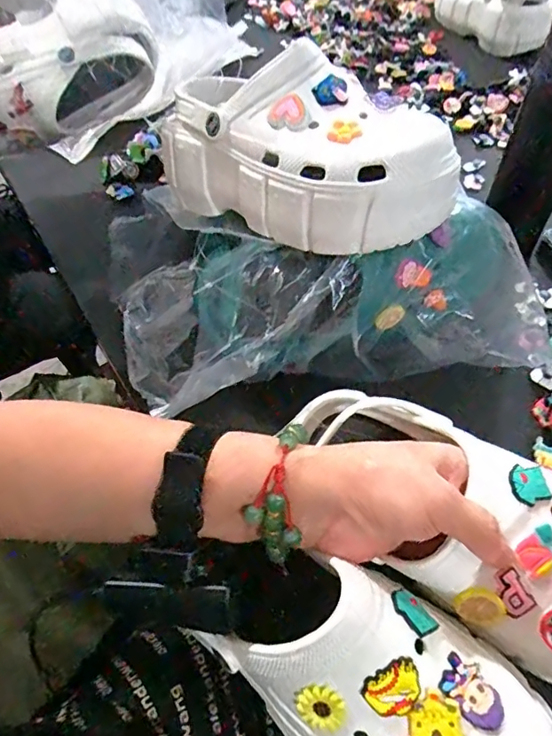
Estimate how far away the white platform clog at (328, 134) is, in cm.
36.7
